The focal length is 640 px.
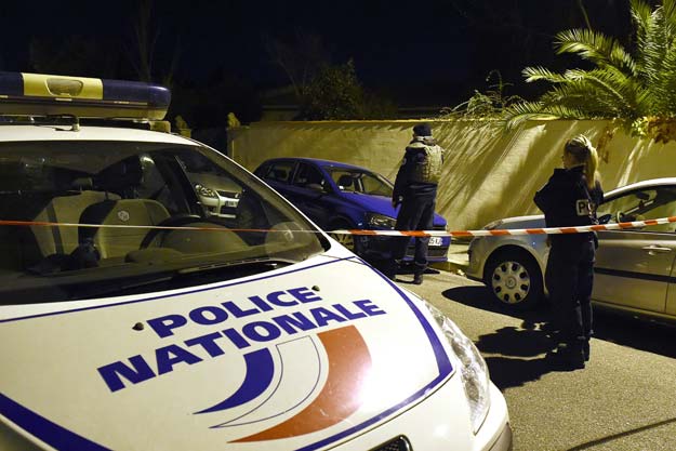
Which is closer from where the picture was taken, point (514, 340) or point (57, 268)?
point (57, 268)

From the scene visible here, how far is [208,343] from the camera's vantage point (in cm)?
204

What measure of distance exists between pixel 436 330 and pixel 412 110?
59.2 feet

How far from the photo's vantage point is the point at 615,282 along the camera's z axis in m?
5.29

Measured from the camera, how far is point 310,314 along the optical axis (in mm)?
2301

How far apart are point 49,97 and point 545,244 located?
420 cm

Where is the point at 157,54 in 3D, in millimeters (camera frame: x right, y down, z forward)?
(-7621, -7211, 27047)

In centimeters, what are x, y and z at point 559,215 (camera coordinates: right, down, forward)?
(156, -7, 450)

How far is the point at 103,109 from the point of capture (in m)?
3.71

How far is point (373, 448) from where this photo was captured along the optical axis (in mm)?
1839

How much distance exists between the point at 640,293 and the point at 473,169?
5217 millimetres

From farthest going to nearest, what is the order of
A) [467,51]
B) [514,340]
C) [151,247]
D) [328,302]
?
[467,51] → [514,340] → [151,247] → [328,302]

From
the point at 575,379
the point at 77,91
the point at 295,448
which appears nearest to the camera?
the point at 295,448

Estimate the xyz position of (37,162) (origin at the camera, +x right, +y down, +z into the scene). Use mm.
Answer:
(-1398, -292, 2980)

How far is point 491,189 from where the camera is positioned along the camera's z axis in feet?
32.8

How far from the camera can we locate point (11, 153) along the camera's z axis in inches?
111

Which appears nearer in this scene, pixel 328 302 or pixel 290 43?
pixel 328 302

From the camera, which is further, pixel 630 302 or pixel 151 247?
pixel 630 302

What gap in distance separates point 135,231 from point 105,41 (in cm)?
2653

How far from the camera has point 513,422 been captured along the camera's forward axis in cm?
367

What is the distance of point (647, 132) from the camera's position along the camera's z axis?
8594mm

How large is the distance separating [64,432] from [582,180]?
3.76 meters

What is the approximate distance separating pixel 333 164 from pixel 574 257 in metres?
4.67
